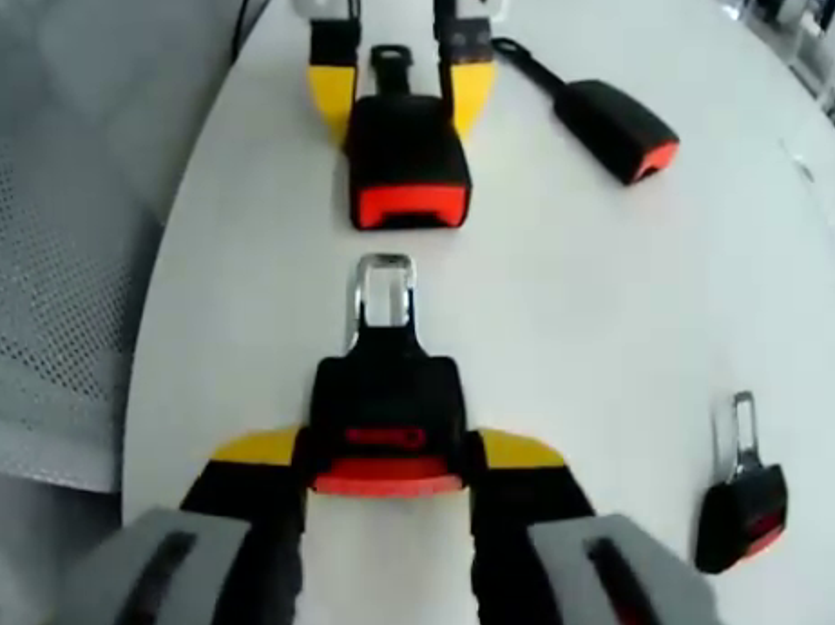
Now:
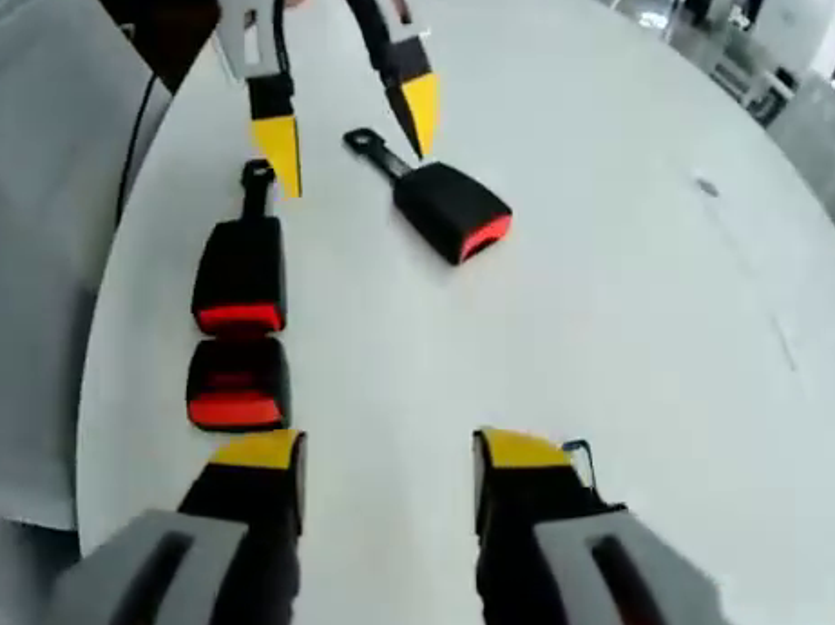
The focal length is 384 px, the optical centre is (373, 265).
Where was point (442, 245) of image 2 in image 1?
[615, 162]
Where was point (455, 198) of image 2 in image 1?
[627, 115]
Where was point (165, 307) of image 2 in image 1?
[285, 189]
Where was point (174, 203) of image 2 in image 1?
[292, 83]
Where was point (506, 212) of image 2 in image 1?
[674, 141]
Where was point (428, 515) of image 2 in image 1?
[616, 467]
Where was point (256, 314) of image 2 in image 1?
[438, 194]
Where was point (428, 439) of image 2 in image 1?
[619, 374]
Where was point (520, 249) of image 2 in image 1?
[673, 185]
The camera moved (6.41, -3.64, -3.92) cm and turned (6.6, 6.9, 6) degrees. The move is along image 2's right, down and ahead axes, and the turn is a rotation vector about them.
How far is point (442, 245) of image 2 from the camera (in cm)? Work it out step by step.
In image 1: (615, 162)
Lens distortion: too large to triangulate
Estimated depth: about 23.8 cm
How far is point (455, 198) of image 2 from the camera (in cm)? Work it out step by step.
In image 1: (627, 115)
Lens distortion: too large to triangulate
Estimated depth: about 23.9 cm
